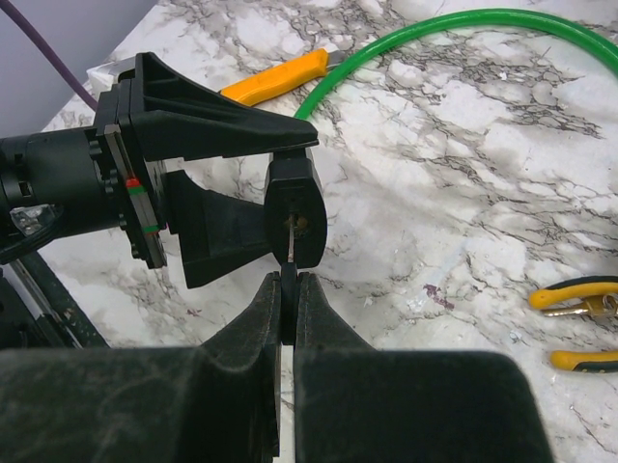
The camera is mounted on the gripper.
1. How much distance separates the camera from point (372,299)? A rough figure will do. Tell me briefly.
Looking through the camera, point (372,299) is about 29 cm away.
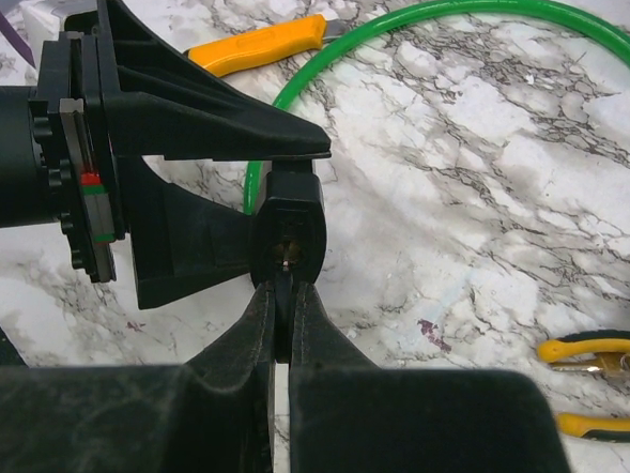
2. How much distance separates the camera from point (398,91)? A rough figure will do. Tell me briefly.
Looking through the camera, point (398,91) is about 32 cm away.
